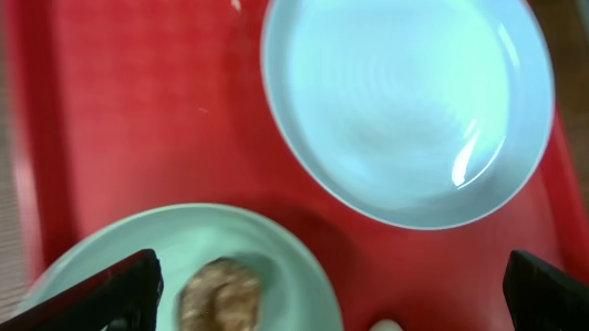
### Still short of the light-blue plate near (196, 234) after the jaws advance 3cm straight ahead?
yes

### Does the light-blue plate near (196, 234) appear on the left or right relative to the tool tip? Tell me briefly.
The answer is left.

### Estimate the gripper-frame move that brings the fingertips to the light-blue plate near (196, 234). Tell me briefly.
Move the gripper 6.7cm to the left, 4.5cm down and 6.5cm forward.

